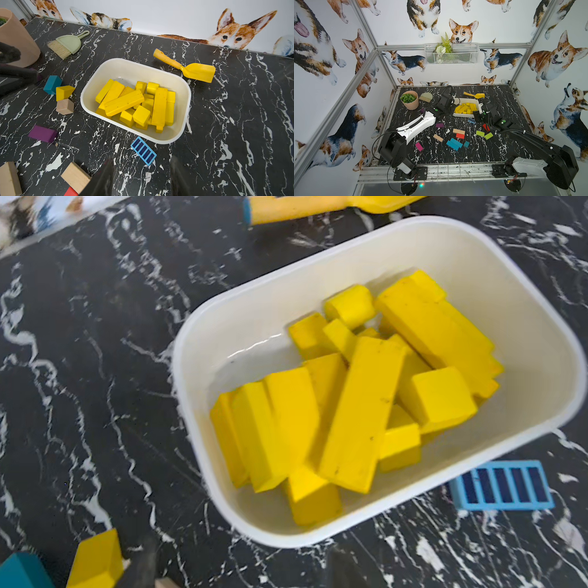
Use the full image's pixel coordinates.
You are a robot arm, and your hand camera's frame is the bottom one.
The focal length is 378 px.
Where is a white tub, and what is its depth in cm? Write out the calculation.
Position in the image: (181, 382)
Edges: (195, 453), (539, 291)
Apparent size = sqrt((539 - 195)^2 + (453 - 291)^2) = 380 px
Real size: about 24.1 cm
Distance from the camera = focal length * real size / apparent size = 378 * 24.1 / 380 = 24.0 cm
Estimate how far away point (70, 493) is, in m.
0.29
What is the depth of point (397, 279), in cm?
31.1
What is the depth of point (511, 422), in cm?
25.2
